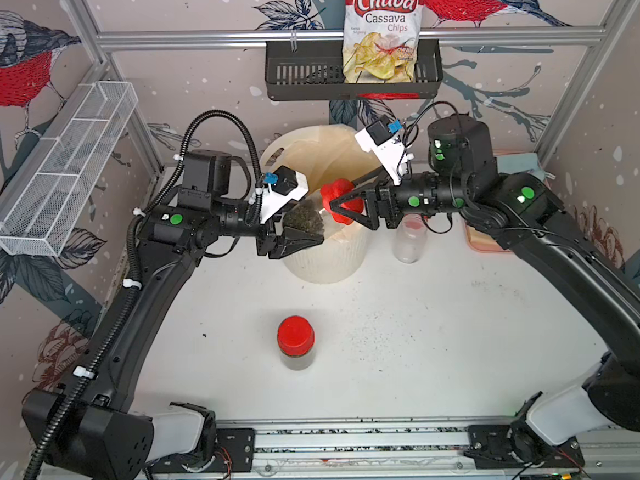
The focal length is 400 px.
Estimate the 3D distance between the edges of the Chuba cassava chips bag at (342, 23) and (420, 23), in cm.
17.0
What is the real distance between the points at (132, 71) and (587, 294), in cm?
109.1
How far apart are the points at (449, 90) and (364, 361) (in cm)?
73.9
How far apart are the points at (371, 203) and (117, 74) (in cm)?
83.9
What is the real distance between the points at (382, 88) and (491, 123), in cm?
44.8
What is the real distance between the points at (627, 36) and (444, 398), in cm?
92.2
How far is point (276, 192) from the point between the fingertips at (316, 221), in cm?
12.6
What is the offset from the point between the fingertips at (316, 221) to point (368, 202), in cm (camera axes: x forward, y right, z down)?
-12.4, 7.4, -3.5
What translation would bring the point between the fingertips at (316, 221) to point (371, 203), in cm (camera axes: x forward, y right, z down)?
-12.7, 7.7, -3.2
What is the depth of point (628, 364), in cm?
42.7
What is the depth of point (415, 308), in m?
0.938
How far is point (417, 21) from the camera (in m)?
0.873
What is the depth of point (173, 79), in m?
1.067
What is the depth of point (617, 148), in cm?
94.6
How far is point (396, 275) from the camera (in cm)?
100.1
